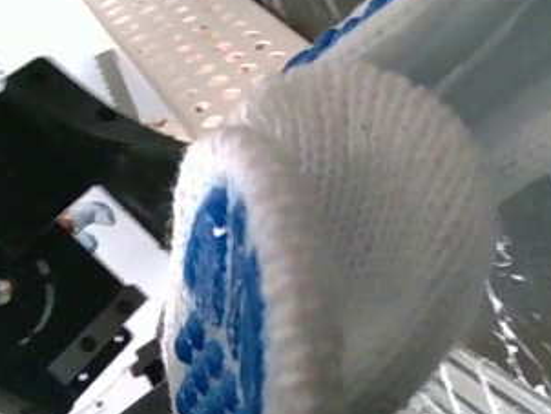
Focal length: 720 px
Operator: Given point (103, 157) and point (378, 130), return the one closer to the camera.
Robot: point (378, 130)
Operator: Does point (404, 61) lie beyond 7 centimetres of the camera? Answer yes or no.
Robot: yes
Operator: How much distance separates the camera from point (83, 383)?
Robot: about 24.6 centimetres
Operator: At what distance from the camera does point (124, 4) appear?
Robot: about 42.5 centimetres
